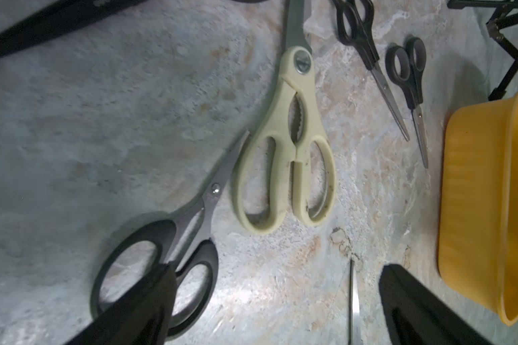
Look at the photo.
left or right of the jaws: the yellow box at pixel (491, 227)
=> Right.
Which way should you move, and how far in each direction, so you point directly at the cream-handled scissors at pixel (296, 80)?
=> 13 millimetres right / 57 millimetres up.
Give the horizontal offset in the image from the fingertips to the dark-blue-handled scissors at pixel (161, 232).
=> 61 millimetres left.
How far ahead, along the approach direction, is the yellow box from the gripper fingers?
=> Roughly 113 millimetres.
How far is the dark-blue-handled scissors at pixel (161, 232) in front of your fingers, counting only the gripper's forward direction?
=> Roughly 25 millimetres.
